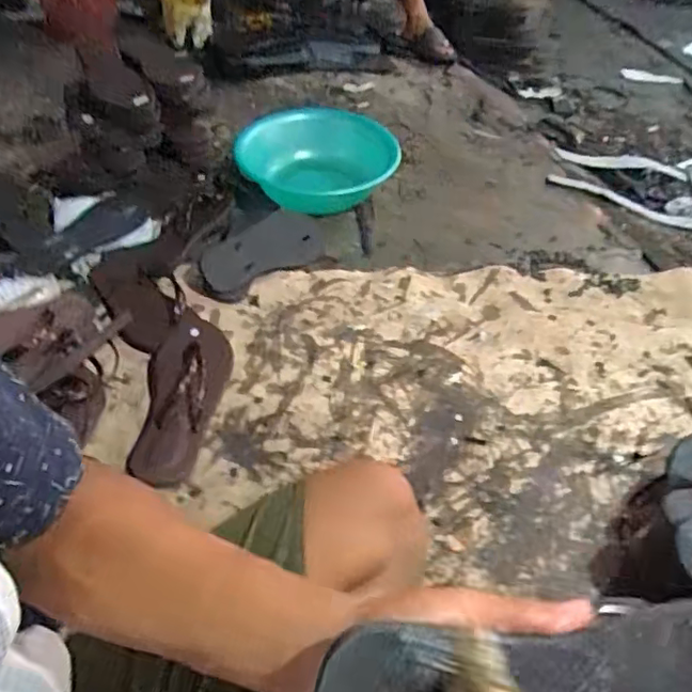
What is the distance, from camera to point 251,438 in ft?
2.691

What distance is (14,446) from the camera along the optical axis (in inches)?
13.28

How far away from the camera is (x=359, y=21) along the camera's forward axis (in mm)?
2404

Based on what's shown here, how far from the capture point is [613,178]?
56.99 inches

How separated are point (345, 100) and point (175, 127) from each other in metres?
0.681

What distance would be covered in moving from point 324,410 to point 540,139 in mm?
1059

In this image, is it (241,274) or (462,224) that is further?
(462,224)

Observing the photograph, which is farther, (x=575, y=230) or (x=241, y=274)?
(x=575, y=230)

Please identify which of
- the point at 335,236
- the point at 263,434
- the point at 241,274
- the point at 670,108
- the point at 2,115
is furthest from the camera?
the point at 670,108

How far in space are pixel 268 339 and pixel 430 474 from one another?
332 millimetres

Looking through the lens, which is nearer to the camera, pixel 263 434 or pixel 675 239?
pixel 263 434

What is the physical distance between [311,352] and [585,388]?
41.7cm

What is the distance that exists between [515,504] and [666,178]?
1.089 metres

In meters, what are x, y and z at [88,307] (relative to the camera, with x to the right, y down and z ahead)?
(-0.392, -0.060, 0.965)

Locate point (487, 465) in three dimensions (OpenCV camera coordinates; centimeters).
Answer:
(18.6, 15.6, 81.5)

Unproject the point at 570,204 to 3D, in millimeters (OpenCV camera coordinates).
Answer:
(489, -307, 1320)

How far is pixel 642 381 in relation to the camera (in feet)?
3.088

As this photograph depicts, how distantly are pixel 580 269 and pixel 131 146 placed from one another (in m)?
0.913

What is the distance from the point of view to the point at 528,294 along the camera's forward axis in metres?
1.076

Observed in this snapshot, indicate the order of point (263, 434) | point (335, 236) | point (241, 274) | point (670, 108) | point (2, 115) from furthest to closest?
1. point (670, 108)
2. point (2, 115)
3. point (335, 236)
4. point (241, 274)
5. point (263, 434)

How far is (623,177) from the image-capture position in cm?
146.2

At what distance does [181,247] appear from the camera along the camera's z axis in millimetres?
1089

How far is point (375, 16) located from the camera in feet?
7.743
